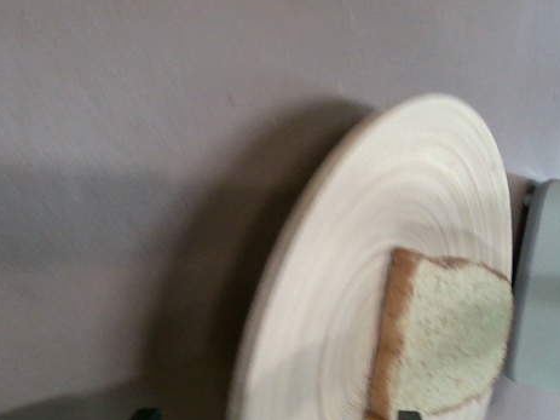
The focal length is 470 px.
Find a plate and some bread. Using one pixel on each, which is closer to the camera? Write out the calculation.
Plate: pixel (415, 179), depth ≈ 26.4 cm
Bread: pixel (446, 310), depth ≈ 29.0 cm
Compare the depths: 26.4 < 29.0
Answer: plate
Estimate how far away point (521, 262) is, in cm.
52.1
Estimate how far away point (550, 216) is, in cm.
50.5
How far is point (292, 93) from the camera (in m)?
0.215
